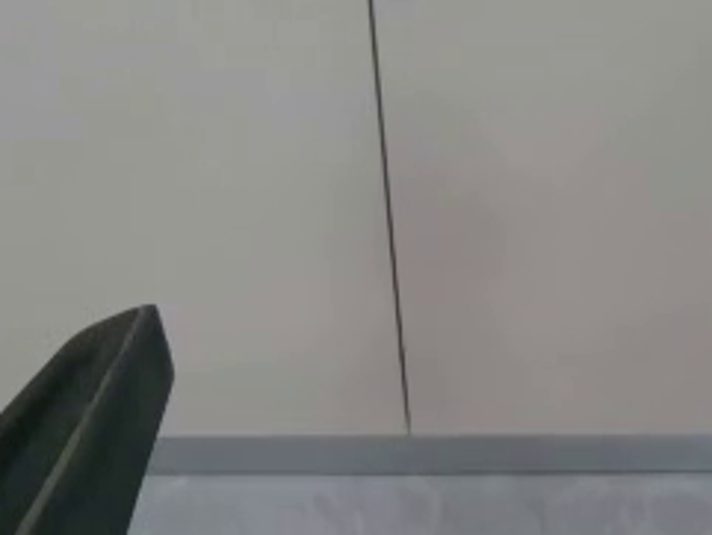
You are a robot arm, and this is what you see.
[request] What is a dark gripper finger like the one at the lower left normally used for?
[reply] Grasping and holding objects
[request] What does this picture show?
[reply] A close view of pale, flat panels split by a thin dark gap, with a grey strip below them and a dark gripper finger at the lower left.
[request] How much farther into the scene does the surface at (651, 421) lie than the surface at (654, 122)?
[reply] 18.3 cm
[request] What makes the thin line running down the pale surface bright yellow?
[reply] It isn't yellow; it's dark.
